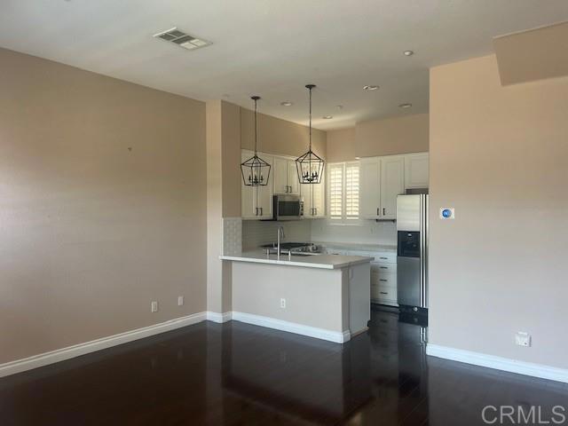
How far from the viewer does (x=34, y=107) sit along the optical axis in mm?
3959

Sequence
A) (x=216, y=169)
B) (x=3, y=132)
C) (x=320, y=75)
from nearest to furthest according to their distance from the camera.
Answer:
1. (x=3, y=132)
2. (x=320, y=75)
3. (x=216, y=169)

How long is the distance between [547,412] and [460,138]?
8.08ft

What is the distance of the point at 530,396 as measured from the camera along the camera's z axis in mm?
3354

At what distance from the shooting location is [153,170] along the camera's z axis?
16.5ft

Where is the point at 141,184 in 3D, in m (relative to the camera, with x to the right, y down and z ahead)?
(-1.67, -0.34, 4.88)

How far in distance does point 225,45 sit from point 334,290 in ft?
9.32

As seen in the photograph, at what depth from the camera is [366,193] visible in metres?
6.88

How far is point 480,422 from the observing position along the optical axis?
2.91 m

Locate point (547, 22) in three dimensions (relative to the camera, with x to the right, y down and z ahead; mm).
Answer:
(2013, -1456, 3186)

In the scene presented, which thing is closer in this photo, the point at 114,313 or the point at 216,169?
the point at 114,313

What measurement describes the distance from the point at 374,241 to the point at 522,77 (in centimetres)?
381

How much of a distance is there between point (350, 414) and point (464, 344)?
169cm

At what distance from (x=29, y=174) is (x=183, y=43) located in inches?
74.9

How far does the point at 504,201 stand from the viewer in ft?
12.8

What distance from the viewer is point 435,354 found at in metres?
4.25

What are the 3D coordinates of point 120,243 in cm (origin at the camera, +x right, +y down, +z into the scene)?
(-184, 34, 468)

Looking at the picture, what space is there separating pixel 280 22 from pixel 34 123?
2532 millimetres

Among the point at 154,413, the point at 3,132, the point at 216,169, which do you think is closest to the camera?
the point at 154,413

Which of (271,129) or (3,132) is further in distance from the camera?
(271,129)

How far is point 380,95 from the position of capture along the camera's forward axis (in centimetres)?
529

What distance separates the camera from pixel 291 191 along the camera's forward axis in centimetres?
680
